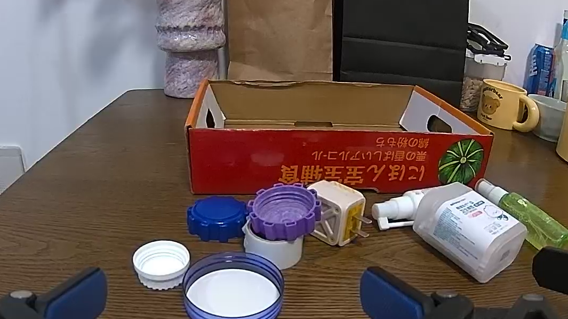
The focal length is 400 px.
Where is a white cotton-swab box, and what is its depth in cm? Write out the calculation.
Pixel: (273, 251)
Edge pixels: (243, 240), (301, 255)
Size in pixels = √((301 - 243)² + (255 - 240)²) = 60 px
Actual size ≈ 4.6 cm
Distance from the camera = focal length · actual size / size in pixels = 400 · 4.6 / 60 = 30.7 cm
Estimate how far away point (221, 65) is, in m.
0.84
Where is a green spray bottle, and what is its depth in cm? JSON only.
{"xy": [529, 214], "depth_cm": 30.8}
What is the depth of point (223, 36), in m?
0.75
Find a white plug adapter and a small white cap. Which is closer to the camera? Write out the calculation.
White plug adapter: pixel (337, 212), depth ≈ 31.1 cm
Small white cap: pixel (161, 263), depth ≈ 28.1 cm
Compare the depths: 28.1 < 31.1
Closer: small white cap
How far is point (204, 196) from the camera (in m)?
0.41
